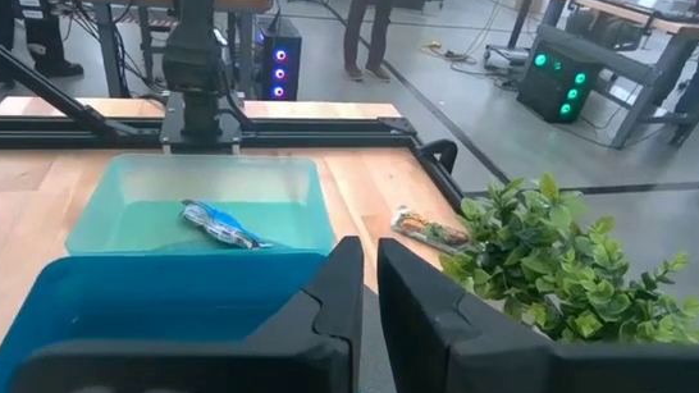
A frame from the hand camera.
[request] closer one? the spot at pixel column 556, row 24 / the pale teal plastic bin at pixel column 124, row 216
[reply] the pale teal plastic bin at pixel column 124, row 216
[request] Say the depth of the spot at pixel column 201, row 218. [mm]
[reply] ~491mm
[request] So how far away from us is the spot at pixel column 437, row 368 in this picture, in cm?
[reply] ~6.5cm
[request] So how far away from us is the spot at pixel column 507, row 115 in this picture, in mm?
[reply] ~3345mm
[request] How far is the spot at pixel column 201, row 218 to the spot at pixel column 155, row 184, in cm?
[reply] ~9.8cm
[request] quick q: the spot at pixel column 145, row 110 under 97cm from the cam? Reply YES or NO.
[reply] YES
